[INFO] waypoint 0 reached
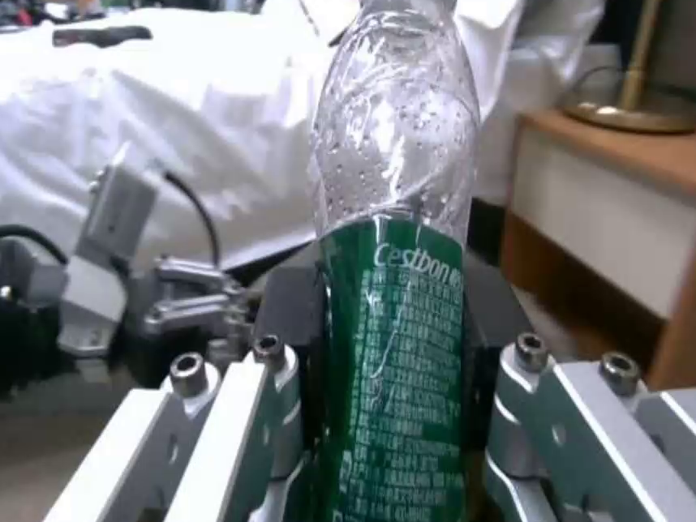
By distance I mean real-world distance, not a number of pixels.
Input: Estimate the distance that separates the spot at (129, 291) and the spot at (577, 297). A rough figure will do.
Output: 1.09 meters
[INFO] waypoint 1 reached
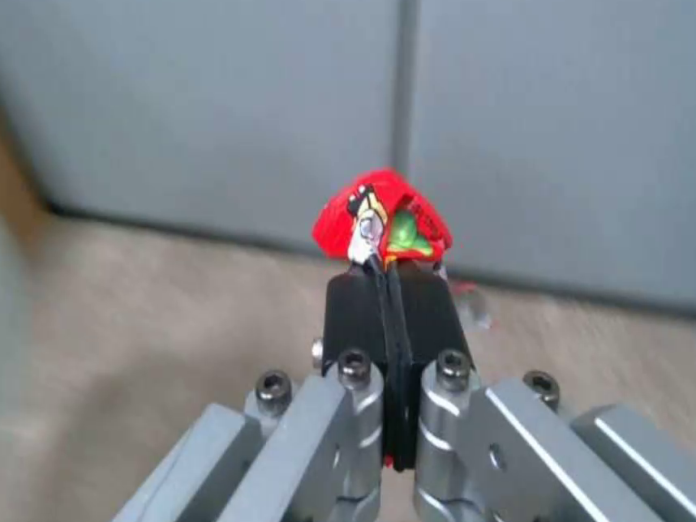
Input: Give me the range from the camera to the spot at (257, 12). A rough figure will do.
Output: 0.42 meters
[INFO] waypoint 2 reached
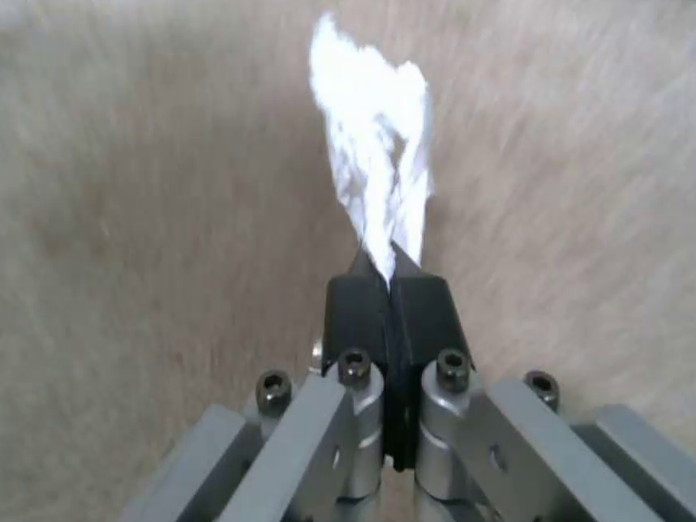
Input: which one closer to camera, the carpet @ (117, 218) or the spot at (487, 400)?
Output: the spot at (487, 400)
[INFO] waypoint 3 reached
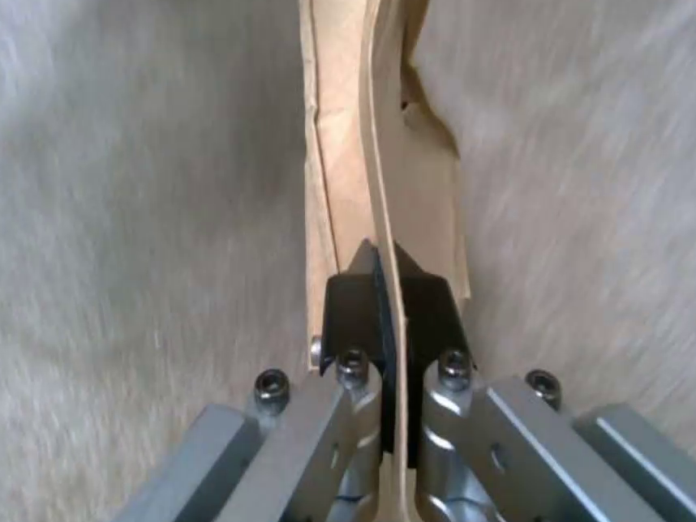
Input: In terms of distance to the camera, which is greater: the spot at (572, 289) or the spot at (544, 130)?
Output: the spot at (544, 130)
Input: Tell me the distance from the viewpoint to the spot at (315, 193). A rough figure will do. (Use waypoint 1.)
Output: 0.54 meters
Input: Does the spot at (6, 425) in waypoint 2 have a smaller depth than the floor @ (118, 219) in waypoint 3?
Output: yes
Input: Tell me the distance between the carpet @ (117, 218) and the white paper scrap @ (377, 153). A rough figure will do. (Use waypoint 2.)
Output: 0.15 meters
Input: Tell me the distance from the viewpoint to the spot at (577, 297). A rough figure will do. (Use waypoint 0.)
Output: 1.05 meters
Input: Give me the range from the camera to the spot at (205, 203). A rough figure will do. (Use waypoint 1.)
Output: 0.60 meters
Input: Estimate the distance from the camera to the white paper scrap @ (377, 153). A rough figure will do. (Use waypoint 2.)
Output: 0.13 meters
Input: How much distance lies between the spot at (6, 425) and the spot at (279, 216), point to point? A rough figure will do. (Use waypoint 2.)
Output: 0.13 meters
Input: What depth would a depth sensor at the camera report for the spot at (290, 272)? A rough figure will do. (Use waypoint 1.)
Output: 0.63 meters
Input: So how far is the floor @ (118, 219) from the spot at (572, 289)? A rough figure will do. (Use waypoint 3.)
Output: 0.30 meters
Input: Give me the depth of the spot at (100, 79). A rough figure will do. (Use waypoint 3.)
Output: 0.32 meters
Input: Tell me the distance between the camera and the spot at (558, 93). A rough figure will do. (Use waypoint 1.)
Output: 0.39 meters
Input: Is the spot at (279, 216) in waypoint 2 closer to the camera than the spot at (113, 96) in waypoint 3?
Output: yes
